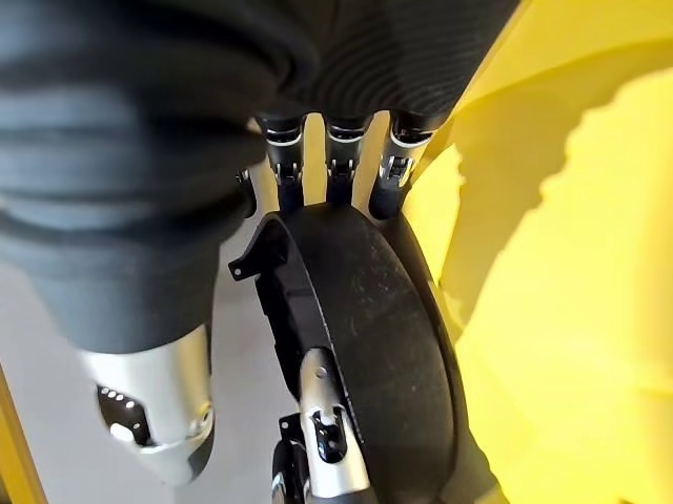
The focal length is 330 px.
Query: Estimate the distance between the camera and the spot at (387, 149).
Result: It's 13.4 cm away.
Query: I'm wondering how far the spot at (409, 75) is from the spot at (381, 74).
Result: Roughly 0.7 cm in a straight line.
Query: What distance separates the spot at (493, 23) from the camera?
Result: It's roughly 6.6 cm from the lens.
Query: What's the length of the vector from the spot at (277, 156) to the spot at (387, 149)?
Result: Close to 4.7 cm.
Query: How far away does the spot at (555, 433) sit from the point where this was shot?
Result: 16.0 cm from the camera.
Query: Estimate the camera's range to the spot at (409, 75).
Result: 7.8 cm.
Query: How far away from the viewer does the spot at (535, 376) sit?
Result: Its depth is about 16.3 cm.
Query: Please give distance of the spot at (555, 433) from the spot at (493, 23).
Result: Straight line: 17.7 cm.
